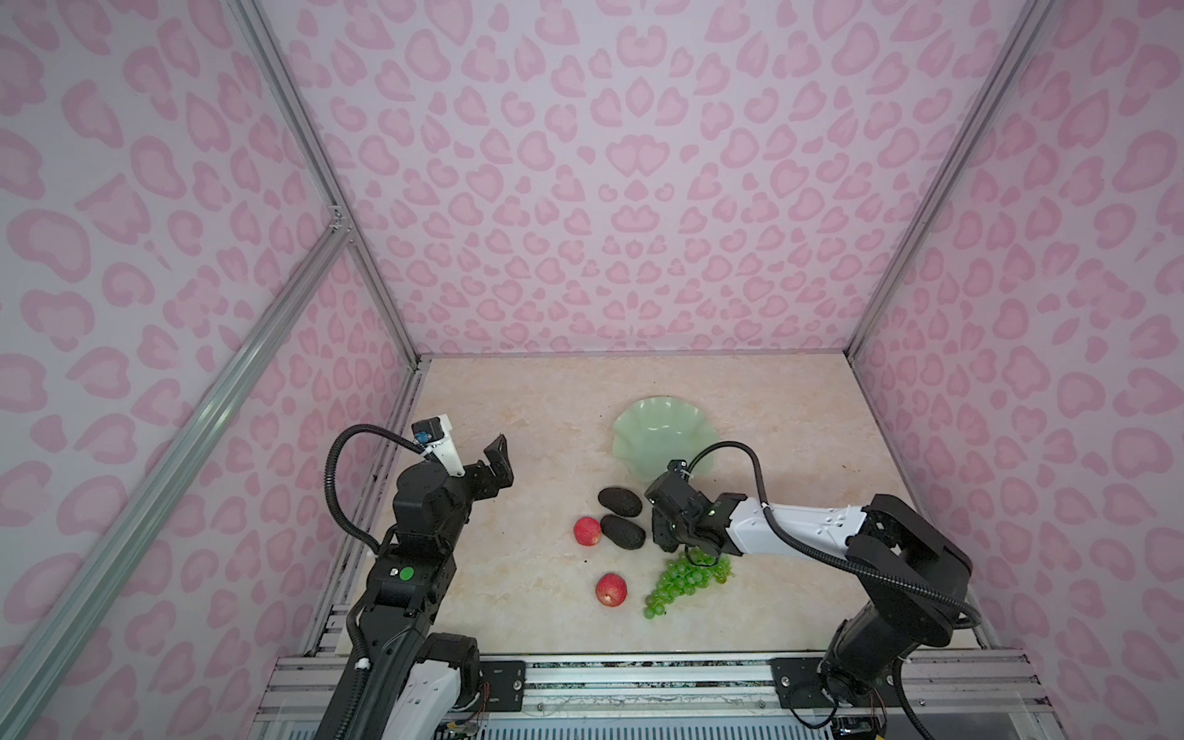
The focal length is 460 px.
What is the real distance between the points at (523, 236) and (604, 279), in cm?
21.0
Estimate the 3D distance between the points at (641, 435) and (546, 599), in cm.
39.7
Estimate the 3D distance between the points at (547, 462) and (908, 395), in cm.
84.2
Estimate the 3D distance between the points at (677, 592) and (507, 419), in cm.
54.7
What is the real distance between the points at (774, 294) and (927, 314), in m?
0.32
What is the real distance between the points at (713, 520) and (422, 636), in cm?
39.1
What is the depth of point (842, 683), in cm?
64.3
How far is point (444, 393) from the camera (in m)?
1.16
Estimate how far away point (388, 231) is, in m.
0.99
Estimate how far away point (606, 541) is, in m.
0.90
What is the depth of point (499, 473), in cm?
68.0
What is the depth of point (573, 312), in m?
1.17
